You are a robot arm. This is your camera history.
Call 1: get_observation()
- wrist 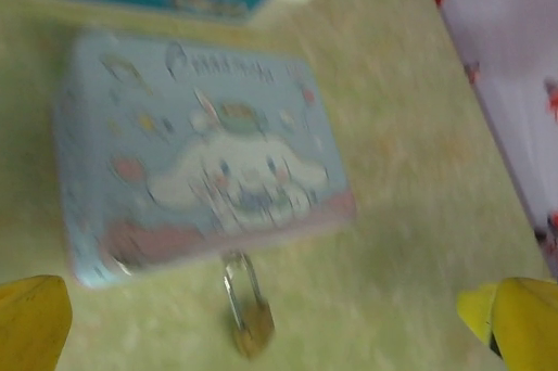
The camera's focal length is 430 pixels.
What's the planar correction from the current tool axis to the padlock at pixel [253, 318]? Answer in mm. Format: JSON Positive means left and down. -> {"left_mm": 17, "down_mm": 165}
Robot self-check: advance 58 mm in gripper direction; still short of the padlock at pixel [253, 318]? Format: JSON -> {"value": true}
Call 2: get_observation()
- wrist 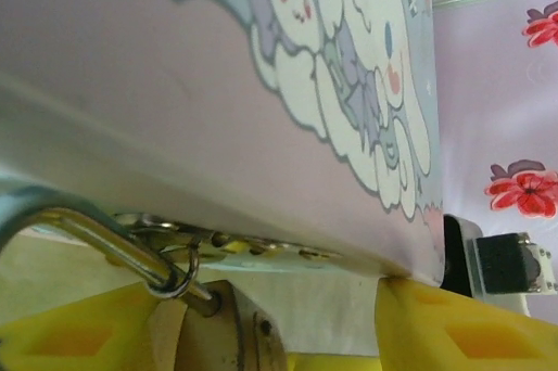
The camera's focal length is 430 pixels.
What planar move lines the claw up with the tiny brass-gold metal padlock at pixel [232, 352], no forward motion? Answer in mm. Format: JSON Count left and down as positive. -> {"left_mm": 10, "down_mm": 9}
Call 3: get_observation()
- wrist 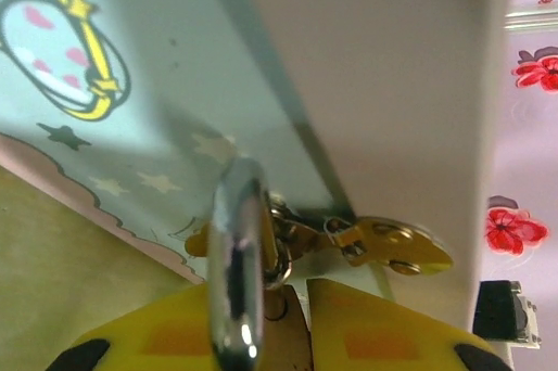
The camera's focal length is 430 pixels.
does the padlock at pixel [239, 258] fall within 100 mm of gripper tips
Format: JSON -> {"value": true}
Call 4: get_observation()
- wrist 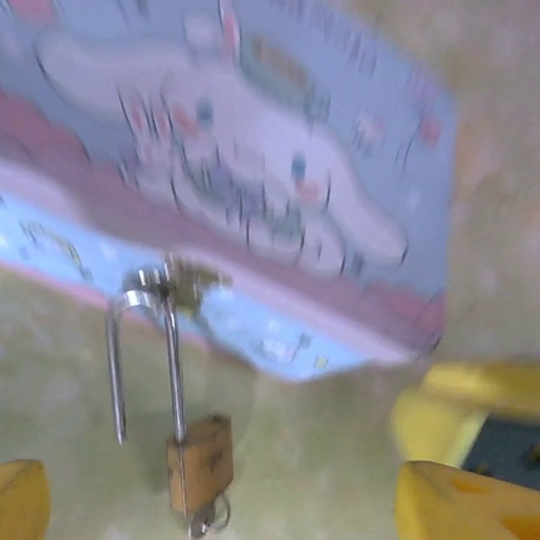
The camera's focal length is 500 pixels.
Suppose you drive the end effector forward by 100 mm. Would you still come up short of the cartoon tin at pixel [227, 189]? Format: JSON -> {"value": false}
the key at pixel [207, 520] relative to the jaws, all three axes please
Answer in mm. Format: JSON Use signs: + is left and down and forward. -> {"left_mm": 5, "down_mm": 90, "forward_mm": 53}
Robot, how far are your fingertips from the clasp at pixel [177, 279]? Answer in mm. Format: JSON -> {"value_mm": 71}
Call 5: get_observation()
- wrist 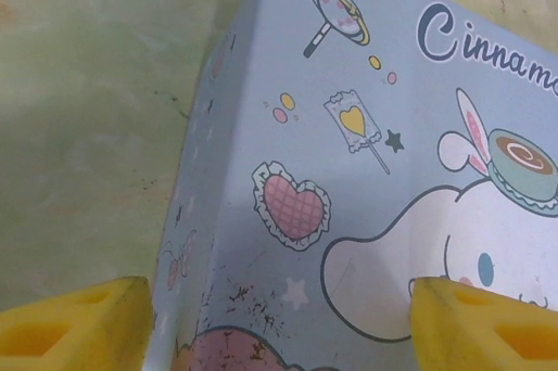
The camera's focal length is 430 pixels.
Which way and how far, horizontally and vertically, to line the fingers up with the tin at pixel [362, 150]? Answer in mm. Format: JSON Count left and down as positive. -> {"left_mm": -19, "down_mm": -20}
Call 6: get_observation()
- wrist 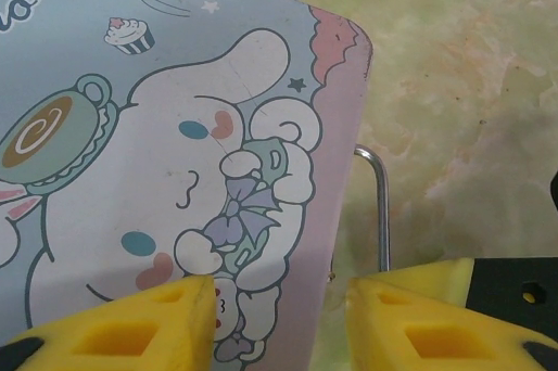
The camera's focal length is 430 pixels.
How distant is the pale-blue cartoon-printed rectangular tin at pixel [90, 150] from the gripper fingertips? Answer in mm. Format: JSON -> {"value_mm": 59}
